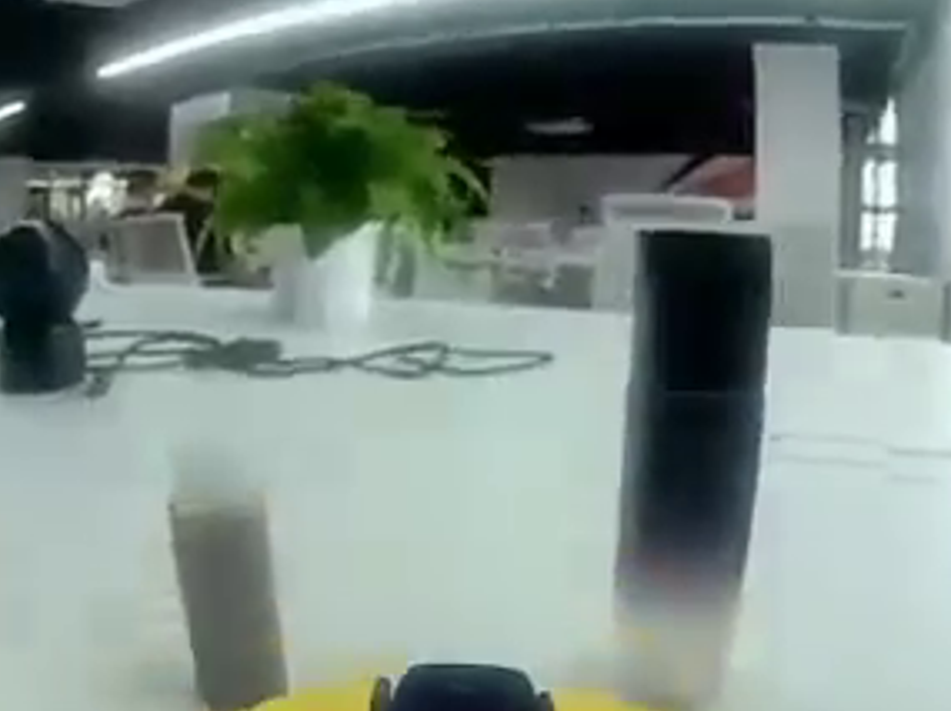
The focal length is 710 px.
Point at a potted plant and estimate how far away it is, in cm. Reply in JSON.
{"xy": [332, 168], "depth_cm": 79.3}
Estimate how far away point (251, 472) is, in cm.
34.2
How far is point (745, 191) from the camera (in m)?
4.88
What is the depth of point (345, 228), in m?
0.83
